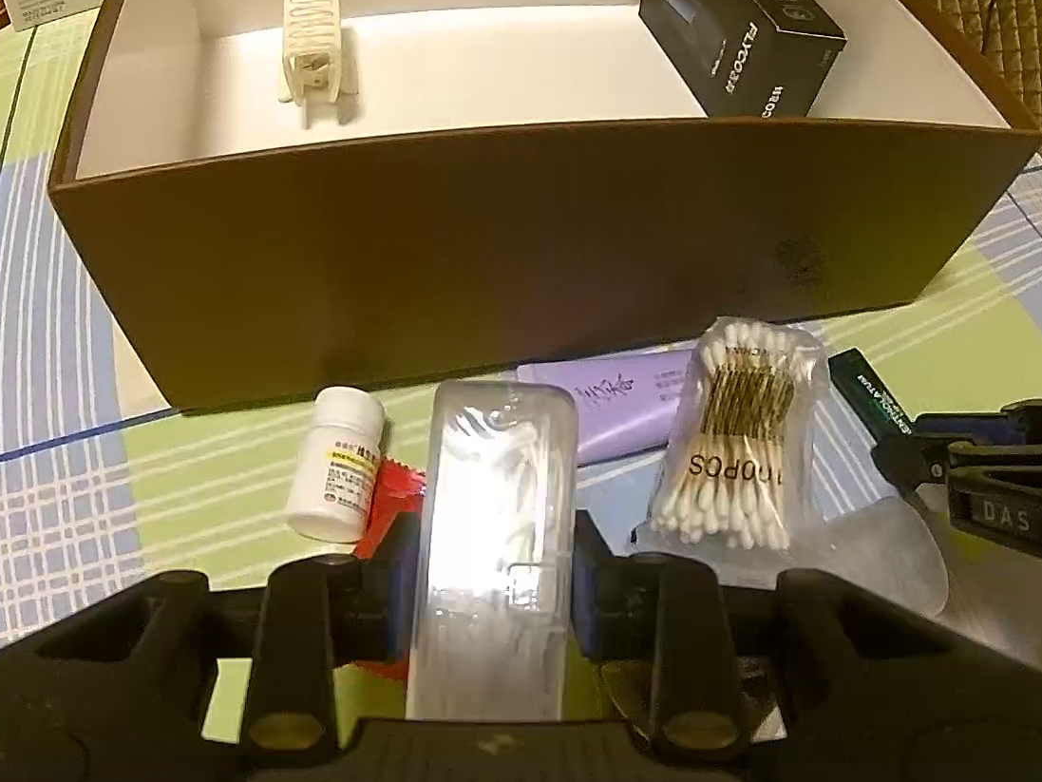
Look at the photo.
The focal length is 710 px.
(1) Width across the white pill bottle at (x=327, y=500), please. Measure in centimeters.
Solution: 2.5 centimeters
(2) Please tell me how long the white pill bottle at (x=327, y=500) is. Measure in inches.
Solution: 2.0 inches
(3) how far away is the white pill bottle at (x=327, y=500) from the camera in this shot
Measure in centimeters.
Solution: 21.2 centimeters
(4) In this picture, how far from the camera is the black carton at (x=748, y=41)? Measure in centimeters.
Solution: 30.4 centimeters
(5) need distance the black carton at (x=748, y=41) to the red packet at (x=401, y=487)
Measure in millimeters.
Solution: 261 millimeters
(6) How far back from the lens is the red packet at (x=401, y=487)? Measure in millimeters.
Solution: 230 millimeters
